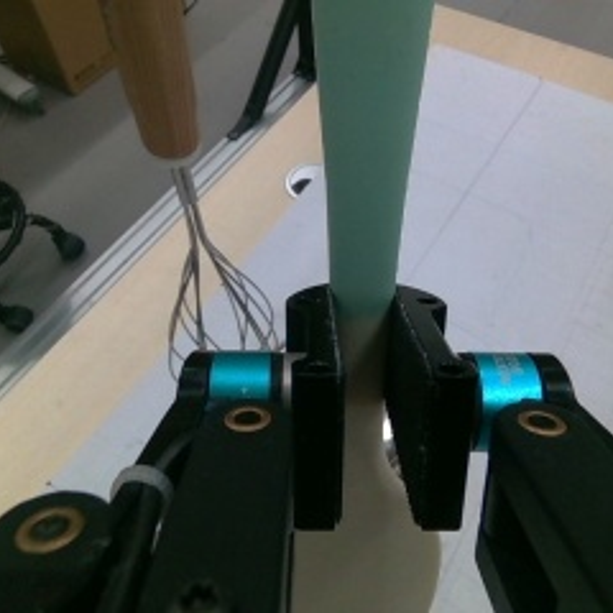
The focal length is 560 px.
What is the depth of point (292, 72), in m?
1.618
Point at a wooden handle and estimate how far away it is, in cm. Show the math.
Pixel: (164, 83)
Edge pixels: (123, 83), (189, 73)
Span in pixels = √((189 − 123)² + (83 − 73)²) = 67 px
True span ≈ 1.6 cm
Distance from the camera = focal length × true span ÷ span in pixels = 560 × 1.6 ÷ 67 = 13.4 cm
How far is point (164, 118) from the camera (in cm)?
14.1
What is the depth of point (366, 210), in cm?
8.7
